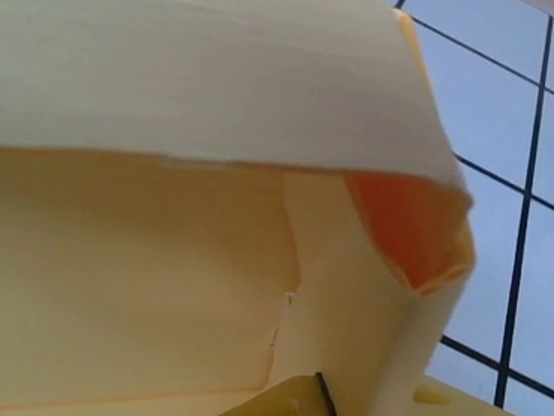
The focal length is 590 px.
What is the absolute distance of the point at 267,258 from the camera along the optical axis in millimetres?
121

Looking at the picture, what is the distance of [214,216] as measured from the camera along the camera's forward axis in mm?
115

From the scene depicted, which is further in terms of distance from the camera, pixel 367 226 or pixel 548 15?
pixel 548 15

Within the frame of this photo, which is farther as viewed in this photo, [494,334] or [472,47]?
[472,47]

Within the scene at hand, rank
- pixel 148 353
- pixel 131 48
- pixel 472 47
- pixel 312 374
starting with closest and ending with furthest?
pixel 131 48, pixel 312 374, pixel 148 353, pixel 472 47

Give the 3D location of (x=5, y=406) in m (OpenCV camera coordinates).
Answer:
(-0.065, 0.047, 0.150)

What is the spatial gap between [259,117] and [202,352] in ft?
0.313

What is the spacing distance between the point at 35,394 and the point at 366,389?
10.5cm

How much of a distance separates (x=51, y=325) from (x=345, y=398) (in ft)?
0.253

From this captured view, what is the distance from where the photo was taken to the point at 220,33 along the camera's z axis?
65mm

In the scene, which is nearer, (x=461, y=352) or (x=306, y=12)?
(x=306, y=12)

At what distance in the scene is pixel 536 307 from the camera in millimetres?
235

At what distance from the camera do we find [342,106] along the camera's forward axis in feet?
0.197

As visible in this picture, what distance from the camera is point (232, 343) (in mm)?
139

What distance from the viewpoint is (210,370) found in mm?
147

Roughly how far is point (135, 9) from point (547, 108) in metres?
0.317

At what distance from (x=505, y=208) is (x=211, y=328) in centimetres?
18.1

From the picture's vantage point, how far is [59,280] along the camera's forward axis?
0.402 feet

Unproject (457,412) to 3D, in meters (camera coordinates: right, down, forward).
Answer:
(0.023, 0.026, 0.075)

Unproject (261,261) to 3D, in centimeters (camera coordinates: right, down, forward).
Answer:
(-0.3, 1.1, 12.1)

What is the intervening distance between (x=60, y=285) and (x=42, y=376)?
0.104 feet

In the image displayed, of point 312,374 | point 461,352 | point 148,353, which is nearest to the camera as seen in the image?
point 312,374

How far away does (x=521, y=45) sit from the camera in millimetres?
364
